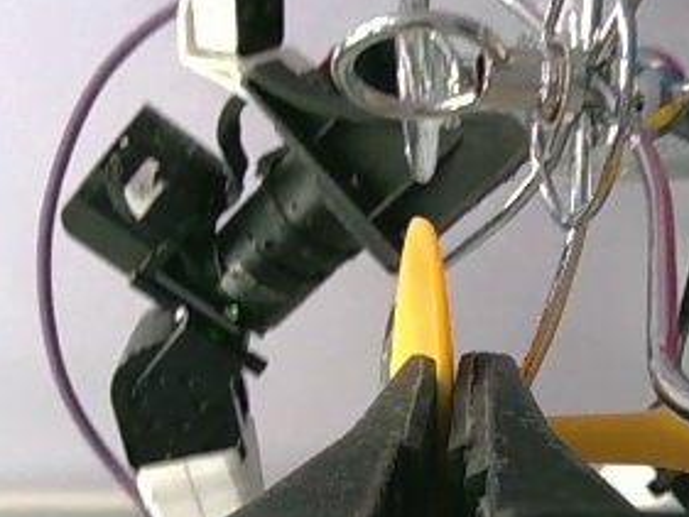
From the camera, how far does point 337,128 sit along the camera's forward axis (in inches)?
15.65

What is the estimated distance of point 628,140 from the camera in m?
0.170

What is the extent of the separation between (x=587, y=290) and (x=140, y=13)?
43.2 centimetres

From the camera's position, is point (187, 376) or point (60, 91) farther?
point (60, 91)

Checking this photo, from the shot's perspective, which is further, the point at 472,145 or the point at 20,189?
the point at 20,189

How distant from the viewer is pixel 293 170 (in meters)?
0.451

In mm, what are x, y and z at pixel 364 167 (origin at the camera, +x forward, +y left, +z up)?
(397, -9, 37)

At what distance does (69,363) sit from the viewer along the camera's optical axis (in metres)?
0.868

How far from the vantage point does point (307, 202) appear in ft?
1.461

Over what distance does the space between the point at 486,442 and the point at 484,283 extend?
746mm

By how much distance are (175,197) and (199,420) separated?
0.369ft

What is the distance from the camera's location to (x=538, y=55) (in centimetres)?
18.7

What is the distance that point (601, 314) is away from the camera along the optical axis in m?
0.853

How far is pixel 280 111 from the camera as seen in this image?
1.303 feet

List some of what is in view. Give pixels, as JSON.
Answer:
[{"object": "yellow wine glass", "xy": [420, 307]}]

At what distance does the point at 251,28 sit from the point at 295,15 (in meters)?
0.324

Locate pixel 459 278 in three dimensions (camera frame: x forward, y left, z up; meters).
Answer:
(0.839, -0.102, -0.017)

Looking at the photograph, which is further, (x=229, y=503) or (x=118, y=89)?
(x=118, y=89)
